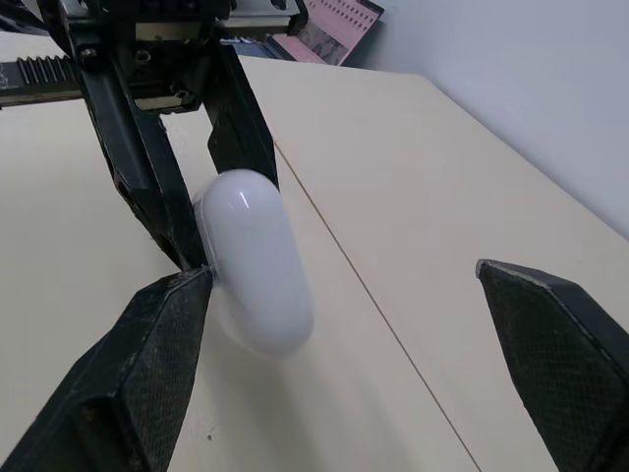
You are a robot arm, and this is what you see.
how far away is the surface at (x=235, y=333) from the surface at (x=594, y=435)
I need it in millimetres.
79 mm.

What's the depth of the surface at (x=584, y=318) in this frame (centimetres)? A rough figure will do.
7 cm.

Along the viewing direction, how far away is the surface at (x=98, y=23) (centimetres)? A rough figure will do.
11 cm.

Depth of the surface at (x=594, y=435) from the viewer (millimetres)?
61 mm.

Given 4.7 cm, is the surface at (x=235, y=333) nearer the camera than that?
No.

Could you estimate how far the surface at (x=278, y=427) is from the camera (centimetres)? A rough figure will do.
20 cm.

